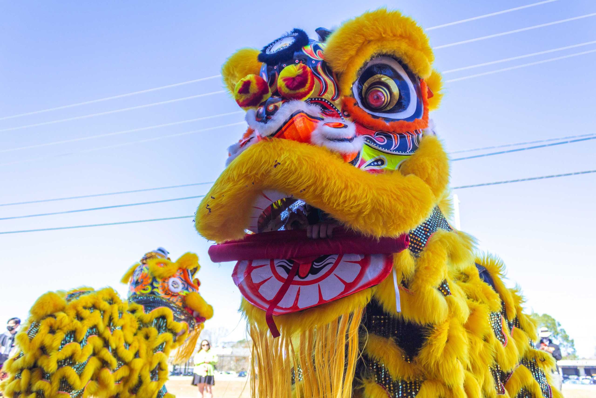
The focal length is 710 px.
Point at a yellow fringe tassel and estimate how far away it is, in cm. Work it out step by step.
Pixel: (187, 345)
Opposite edges: (176, 364), (202, 323)
Apparent size = √((202 − 176)² + (364 − 323)²) = 49 px
Real size ≈ 27.0 cm
Distance = focal length × real size / apparent size = 710 × 27.0 / 49 = 391.2 cm
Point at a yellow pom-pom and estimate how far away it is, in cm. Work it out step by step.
Pixel: (296, 81)
Opposite edges: (278, 91), (312, 73)
Apparent size = √((312 − 278)² + (91 − 73)²) = 38 px
Real size ≈ 9.9 cm
Distance = focal length × real size / apparent size = 710 × 9.9 / 38 = 185.0 cm
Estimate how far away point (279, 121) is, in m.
1.778
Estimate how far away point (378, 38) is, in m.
1.879
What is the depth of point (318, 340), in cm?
182.5
